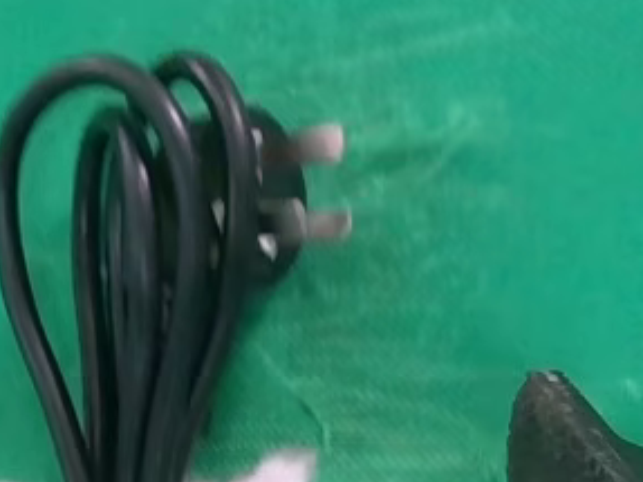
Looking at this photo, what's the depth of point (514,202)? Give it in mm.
222 millimetres from the camera.
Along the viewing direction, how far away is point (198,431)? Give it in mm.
About 216 millimetres.
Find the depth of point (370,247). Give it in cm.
Close to 22.3 centimetres.
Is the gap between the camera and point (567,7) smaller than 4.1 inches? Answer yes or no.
no
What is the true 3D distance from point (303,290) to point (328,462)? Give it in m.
Roughly 0.039 metres.
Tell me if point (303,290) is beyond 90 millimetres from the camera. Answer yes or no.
yes
